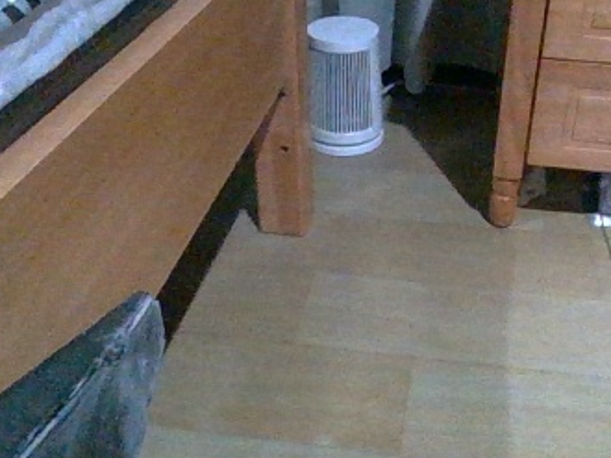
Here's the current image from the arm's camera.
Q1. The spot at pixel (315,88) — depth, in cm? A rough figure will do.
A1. The camera is separated from the spot at pixel (315,88) by 99 centimetres.

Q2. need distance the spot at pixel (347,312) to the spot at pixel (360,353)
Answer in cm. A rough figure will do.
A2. The distance from the spot at pixel (347,312) to the spot at pixel (360,353) is 6 centimetres.

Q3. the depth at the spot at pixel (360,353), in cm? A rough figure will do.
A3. The depth of the spot at pixel (360,353) is 80 centimetres.

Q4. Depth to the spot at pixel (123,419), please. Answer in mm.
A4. The spot at pixel (123,419) has a depth from the camera of 92 millimetres.

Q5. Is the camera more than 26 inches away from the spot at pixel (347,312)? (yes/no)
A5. yes

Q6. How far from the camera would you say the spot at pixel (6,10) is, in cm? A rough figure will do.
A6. In camera coordinates, the spot at pixel (6,10) has a depth of 35 centimetres.

